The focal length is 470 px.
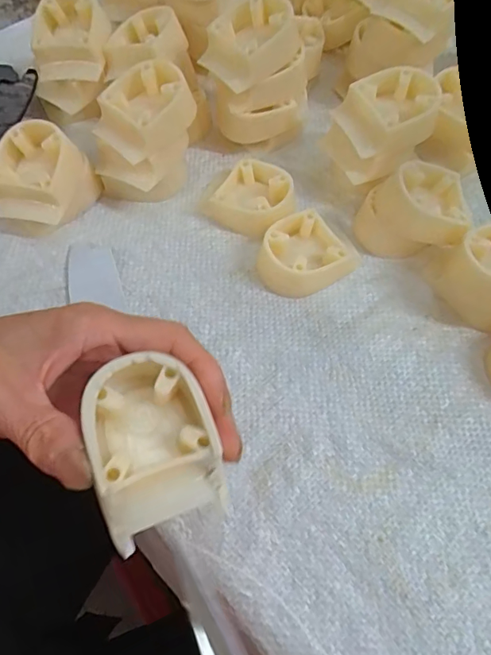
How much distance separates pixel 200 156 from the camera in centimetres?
34.6

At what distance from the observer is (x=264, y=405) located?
0.862ft

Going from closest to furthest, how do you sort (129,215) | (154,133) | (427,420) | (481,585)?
1. (481,585)
2. (427,420)
3. (154,133)
4. (129,215)

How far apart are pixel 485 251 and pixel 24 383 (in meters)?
0.247

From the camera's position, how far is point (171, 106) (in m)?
0.284

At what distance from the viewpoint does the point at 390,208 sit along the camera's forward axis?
11.34 inches

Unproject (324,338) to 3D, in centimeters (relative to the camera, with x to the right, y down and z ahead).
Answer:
(4.7, 0.6, 28.1)

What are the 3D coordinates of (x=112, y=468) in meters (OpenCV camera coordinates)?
(-0.047, 0.050, 0.166)

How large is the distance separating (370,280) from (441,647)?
0.640 ft

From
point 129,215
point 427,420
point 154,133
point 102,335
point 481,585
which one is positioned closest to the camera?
point 102,335

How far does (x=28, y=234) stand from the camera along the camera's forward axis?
1.023 feet

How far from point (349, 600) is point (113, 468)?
13.5 cm

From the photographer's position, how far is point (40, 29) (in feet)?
1.076

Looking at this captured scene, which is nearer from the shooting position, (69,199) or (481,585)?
(481,585)

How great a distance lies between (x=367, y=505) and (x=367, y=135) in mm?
214

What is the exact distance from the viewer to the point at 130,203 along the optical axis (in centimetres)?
32.8

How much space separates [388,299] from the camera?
0.294 meters

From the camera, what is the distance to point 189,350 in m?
0.192

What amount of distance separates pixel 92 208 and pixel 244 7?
6.49 inches

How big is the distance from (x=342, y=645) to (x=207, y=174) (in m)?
0.293

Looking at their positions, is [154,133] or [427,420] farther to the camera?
[154,133]

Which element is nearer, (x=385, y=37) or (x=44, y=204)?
(x=44, y=204)

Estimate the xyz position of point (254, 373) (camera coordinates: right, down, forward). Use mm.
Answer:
(5, 26, 271)
